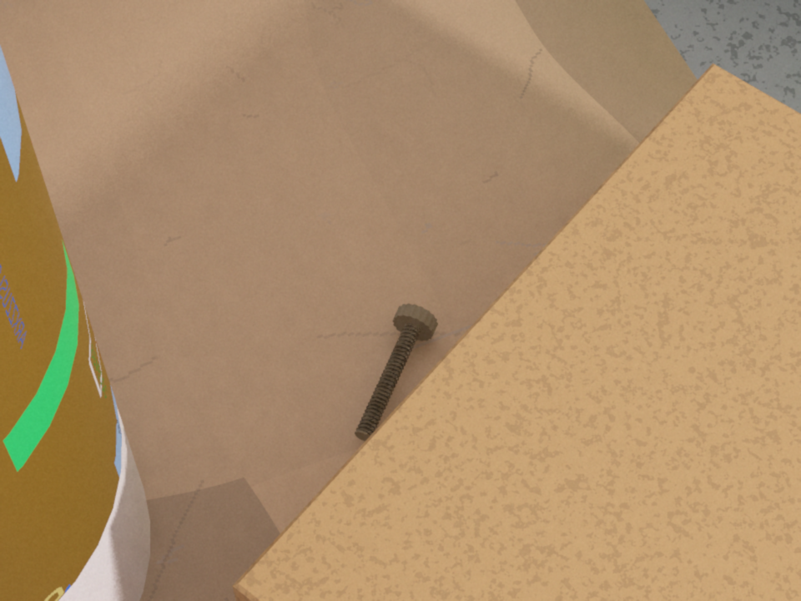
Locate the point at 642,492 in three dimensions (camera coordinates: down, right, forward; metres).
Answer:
(0.034, 0.043, 0.294)

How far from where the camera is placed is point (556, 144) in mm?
400

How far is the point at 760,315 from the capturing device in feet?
1.03

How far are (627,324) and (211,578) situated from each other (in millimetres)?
101

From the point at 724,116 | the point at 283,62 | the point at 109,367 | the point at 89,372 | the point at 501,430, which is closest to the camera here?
the point at 89,372

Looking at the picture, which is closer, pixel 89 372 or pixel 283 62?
pixel 89 372

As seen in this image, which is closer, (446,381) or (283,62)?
(446,381)

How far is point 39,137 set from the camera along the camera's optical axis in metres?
0.40

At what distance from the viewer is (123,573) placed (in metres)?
0.32

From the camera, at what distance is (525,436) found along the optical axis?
300 mm

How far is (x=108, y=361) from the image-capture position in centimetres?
36.9

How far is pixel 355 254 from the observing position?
1.258 feet

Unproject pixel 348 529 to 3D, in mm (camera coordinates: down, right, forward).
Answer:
(40, -9, 291)

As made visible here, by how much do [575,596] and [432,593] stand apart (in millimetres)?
24

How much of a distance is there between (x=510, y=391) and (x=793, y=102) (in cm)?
14.3

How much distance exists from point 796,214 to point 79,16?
19.5 centimetres

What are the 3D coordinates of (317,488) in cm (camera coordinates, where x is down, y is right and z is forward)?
(4.0, -1.8, 35.2)

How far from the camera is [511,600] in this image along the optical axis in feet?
0.93

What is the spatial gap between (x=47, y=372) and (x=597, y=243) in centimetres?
11.7

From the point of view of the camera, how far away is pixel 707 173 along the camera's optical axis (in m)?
0.33

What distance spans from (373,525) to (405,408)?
24mm

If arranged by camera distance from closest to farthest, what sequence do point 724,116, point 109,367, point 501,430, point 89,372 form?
1. point 89,372
2. point 501,430
3. point 724,116
4. point 109,367

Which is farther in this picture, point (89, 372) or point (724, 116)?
point (724, 116)
